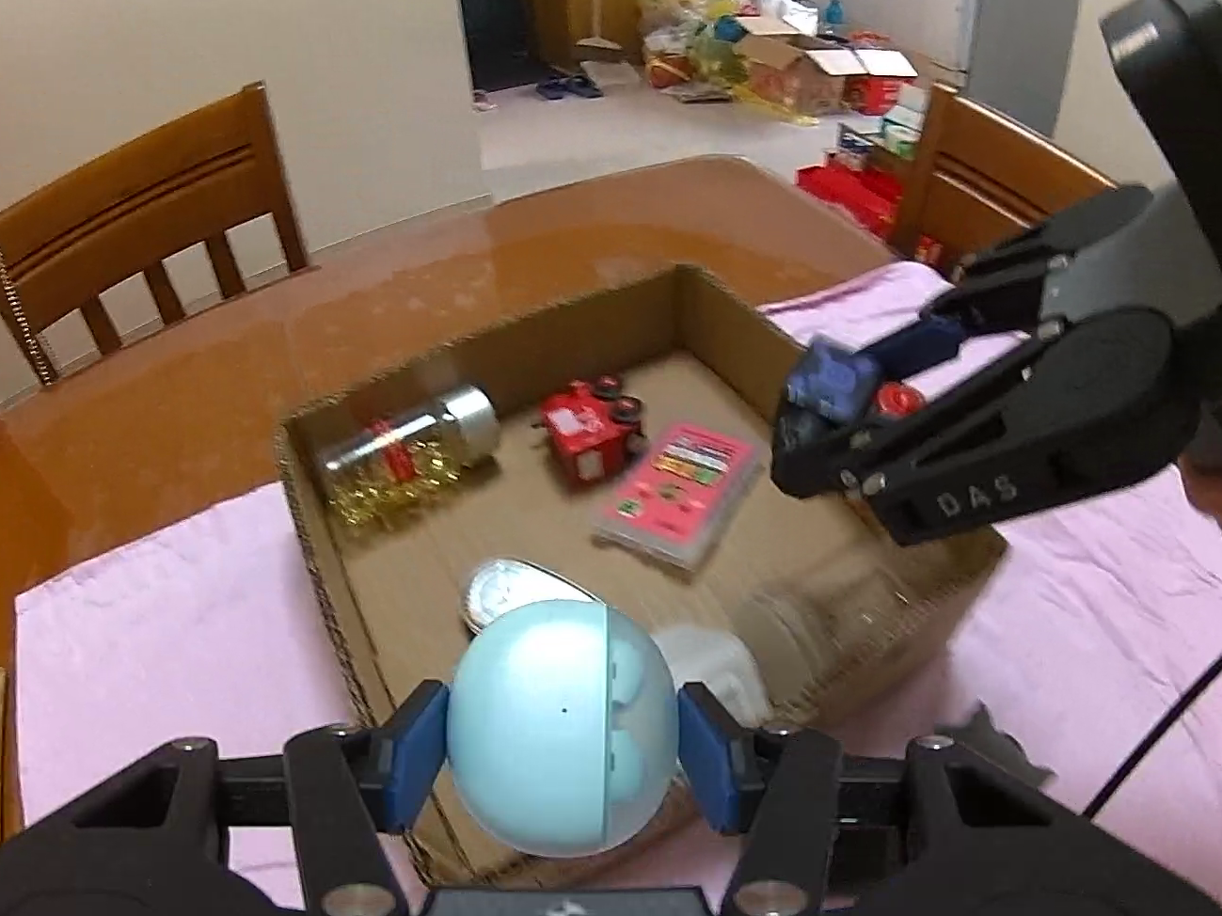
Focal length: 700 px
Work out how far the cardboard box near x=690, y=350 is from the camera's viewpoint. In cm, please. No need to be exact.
Approx. 42 cm

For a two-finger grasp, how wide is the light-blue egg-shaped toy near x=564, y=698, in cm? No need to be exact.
Approx. 5 cm

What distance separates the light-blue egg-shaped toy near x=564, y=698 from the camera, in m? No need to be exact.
Approx. 0.13 m

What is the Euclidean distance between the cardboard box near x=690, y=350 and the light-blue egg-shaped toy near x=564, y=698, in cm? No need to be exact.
Approx. 33 cm

